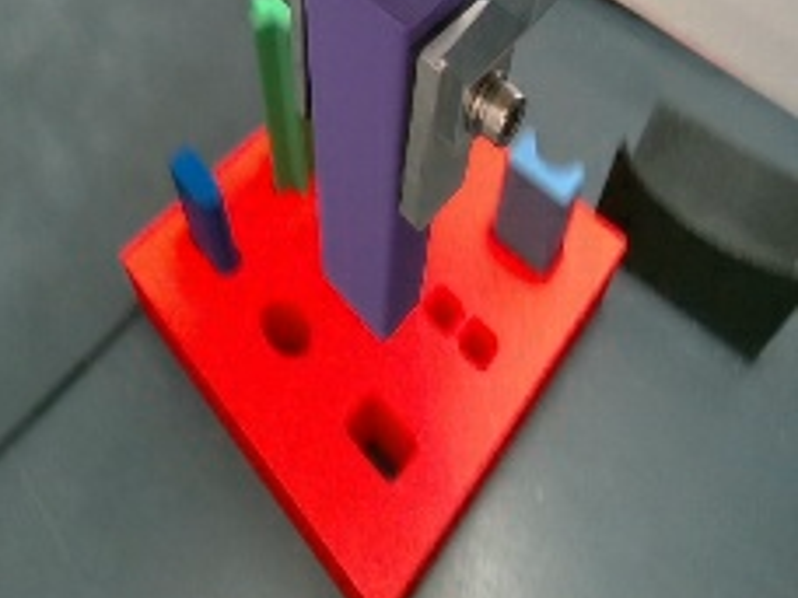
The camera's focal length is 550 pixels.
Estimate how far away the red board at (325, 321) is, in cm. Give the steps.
True size ≈ 24.1 cm
Edges: (162, 217), (510, 440)
Size in pixels = sqrt((510 - 162)^2 + (440 - 217)^2) = 413 px
Depth = focal length * true size / size in pixels = 550 * 24.1 / 413 = 32.1 cm
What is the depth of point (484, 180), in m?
0.373
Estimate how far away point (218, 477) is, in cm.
33.4
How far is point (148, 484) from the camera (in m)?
0.334
